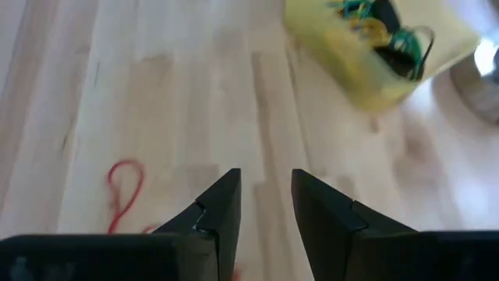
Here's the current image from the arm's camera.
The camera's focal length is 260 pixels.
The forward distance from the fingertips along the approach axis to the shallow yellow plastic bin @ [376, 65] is 14 centimeters.
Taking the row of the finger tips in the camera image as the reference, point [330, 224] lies below it.
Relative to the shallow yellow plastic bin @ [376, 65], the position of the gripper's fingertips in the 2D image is lower.
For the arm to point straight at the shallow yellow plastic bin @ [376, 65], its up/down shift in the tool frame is 4 centimeters up.
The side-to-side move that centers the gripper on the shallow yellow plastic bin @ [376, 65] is 11 centimeters right.
